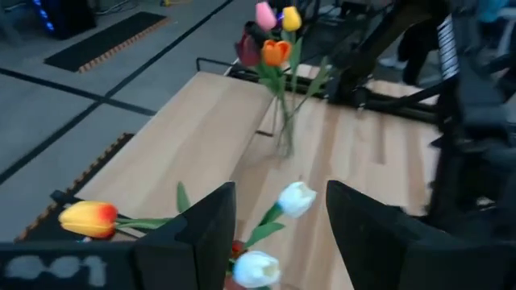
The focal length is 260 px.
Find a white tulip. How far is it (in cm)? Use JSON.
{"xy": [256, 273], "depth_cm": 22.1}
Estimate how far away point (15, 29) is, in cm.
260.8
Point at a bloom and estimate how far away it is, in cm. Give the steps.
Location: (89, 217)
Edge pixels: (84, 234), (91, 201)
Size in pixels = sqrt((91 - 84)^2 + (234 - 201)^2) = 34 px
Actual size: about 3.0 cm
Depth = focal length * actual size / size in pixels = 260 * 3.0 / 34 = 22.9 cm
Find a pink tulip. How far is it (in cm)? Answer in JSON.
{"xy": [266, 17], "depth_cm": 43.9}
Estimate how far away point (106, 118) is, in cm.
183.2
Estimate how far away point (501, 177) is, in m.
0.30
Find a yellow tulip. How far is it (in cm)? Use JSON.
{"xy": [291, 23], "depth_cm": 51.2}
